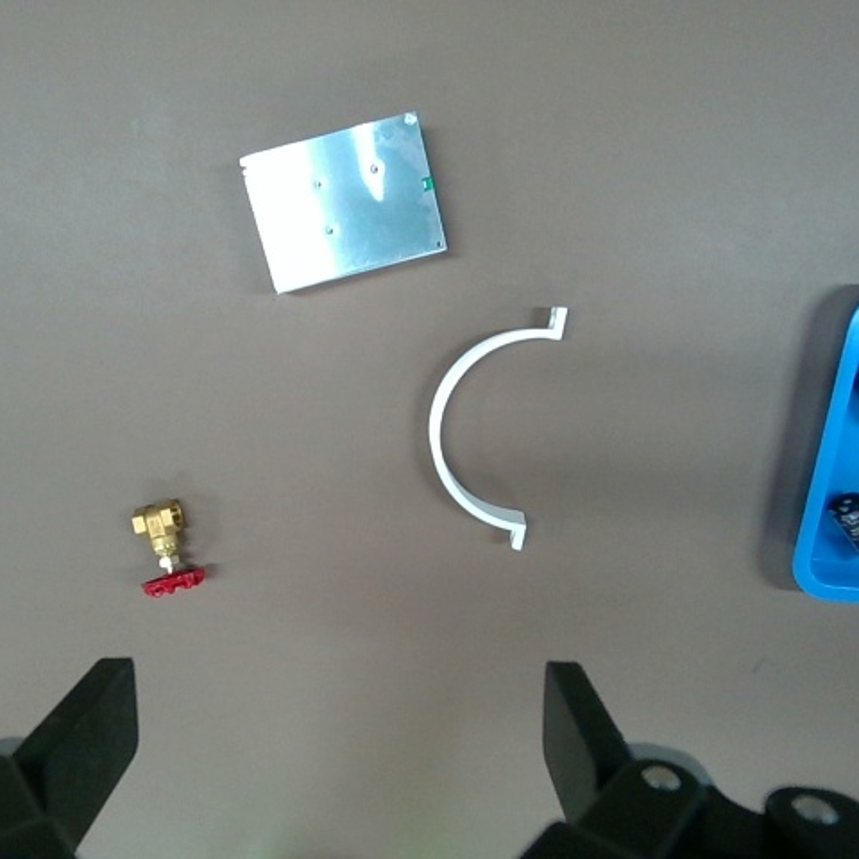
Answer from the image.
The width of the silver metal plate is 0.129m.
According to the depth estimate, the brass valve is 0.571m from the camera.
